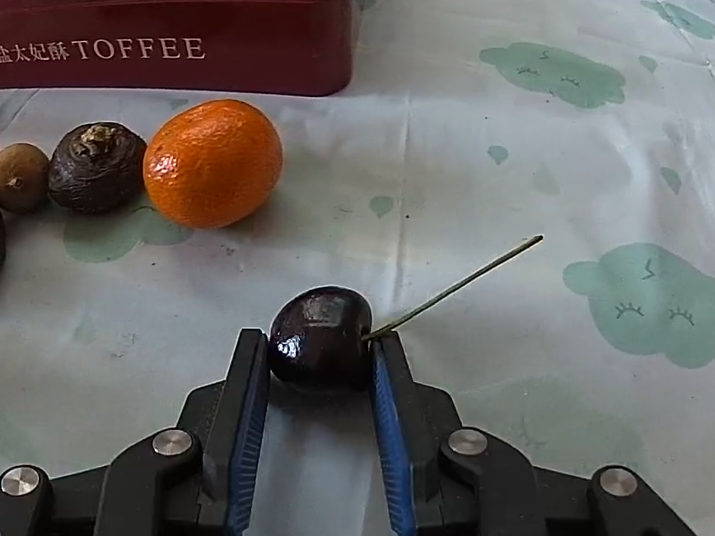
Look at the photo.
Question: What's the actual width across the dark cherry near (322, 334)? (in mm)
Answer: 24 mm.

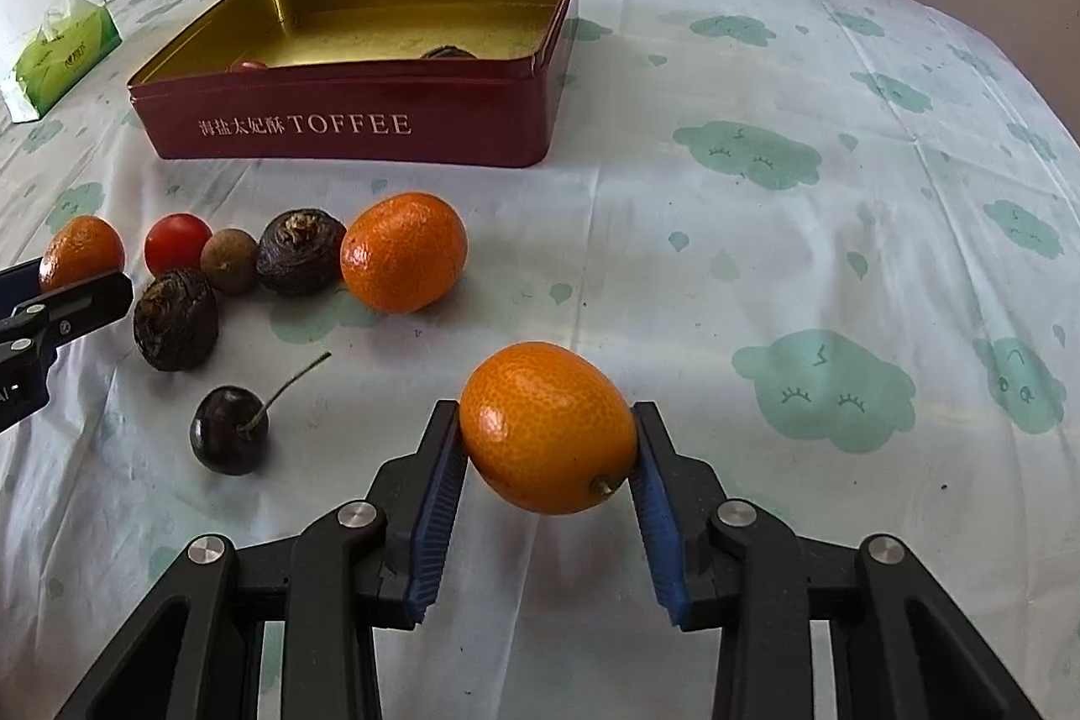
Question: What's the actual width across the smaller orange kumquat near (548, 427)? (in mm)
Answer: 40 mm.

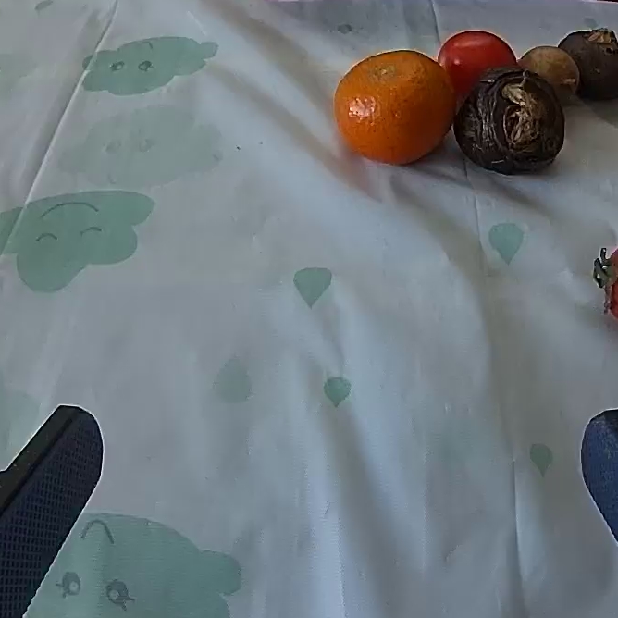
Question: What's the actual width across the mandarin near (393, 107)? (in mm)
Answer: 41 mm.

